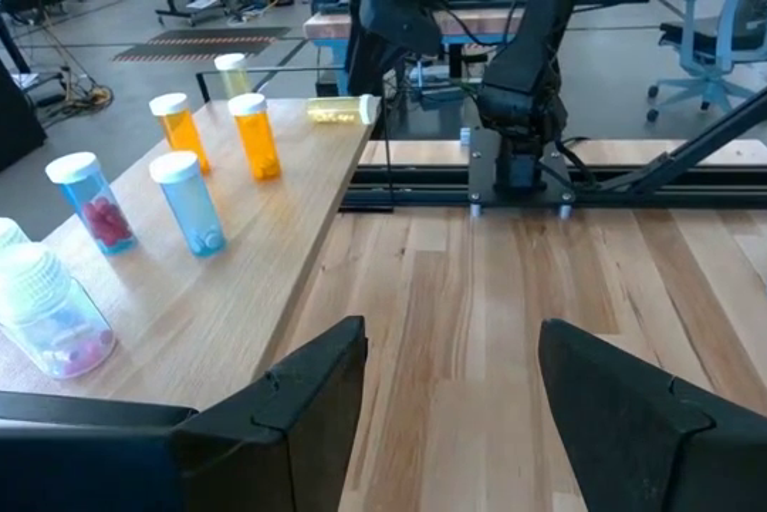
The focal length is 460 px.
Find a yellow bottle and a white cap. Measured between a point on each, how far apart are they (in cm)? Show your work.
Yellow bottle: pixel (247, 105), depth ≈ 32.9 cm
White cap: pixel (168, 104), depth ≈ 33.9 cm
Difference in the image plane ≈ 6.3 cm
Depth difference = 33.9 - 32.9 = 1.0 cm
Straight-line distance = √(difference in the image plane² + depth difference²) = √(6.3² + 1.0²) = 6.4 cm
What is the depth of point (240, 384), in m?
0.214
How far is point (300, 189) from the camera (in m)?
0.349
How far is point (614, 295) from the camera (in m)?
0.446
